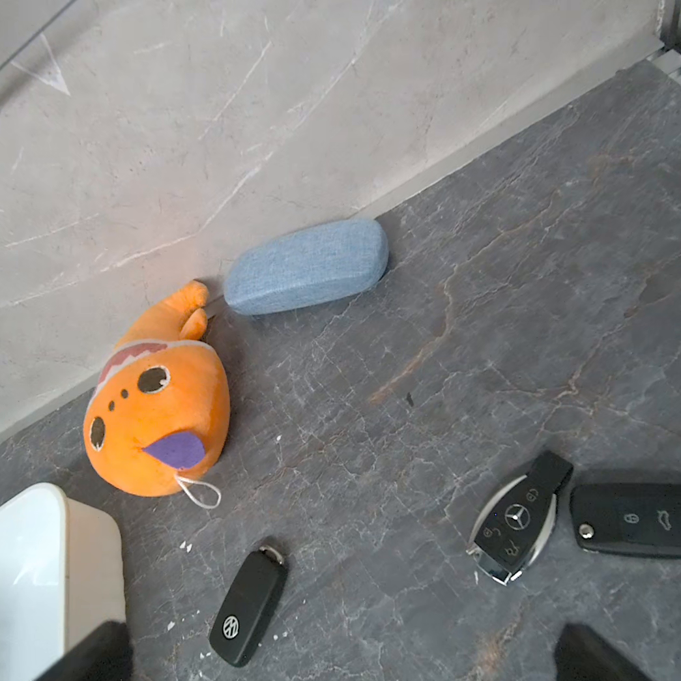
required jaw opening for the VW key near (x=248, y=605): 3.4 centimetres
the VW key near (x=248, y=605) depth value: 28.5 centimetres
